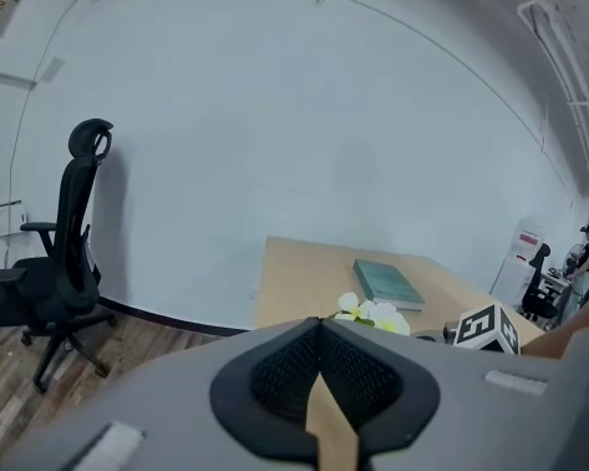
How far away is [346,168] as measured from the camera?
33.33 inches

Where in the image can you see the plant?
[375,315]

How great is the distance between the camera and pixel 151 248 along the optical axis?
0.891m

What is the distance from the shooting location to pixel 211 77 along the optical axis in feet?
2.198

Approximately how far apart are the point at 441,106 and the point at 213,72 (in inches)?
48.08

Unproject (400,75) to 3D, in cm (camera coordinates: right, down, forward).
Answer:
(53.5, -84.7, 70.8)

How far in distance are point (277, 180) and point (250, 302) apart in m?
0.675

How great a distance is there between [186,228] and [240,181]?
1.189 ft

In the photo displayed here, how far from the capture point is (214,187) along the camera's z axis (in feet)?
2.720

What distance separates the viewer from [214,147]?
2.541ft

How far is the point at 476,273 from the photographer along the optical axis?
117.9 cm

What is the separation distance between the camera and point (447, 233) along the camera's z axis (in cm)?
101.2

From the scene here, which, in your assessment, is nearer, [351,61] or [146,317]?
[351,61]

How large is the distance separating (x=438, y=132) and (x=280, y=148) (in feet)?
2.969

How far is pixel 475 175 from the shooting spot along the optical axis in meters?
0.905

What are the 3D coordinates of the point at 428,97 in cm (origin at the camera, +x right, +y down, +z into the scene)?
(73.3, -77.6, 74.7)

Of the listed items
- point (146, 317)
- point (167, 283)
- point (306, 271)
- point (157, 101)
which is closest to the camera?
point (306, 271)

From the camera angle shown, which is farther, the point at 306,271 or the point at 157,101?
the point at 157,101
